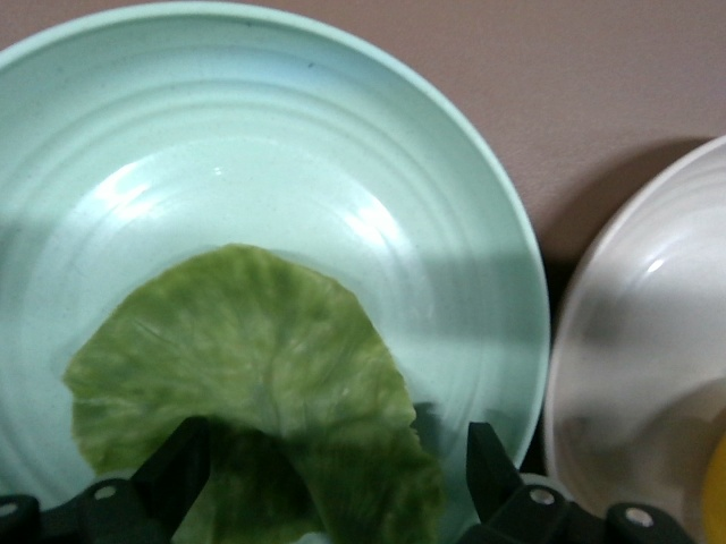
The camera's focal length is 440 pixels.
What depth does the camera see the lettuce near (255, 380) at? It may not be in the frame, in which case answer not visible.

The depth is 14.0 cm.

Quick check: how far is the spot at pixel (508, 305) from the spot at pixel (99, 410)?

Looks like 13.4 cm.

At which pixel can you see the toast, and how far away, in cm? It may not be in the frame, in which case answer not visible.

not visible

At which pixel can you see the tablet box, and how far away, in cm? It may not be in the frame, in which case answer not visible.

not visible

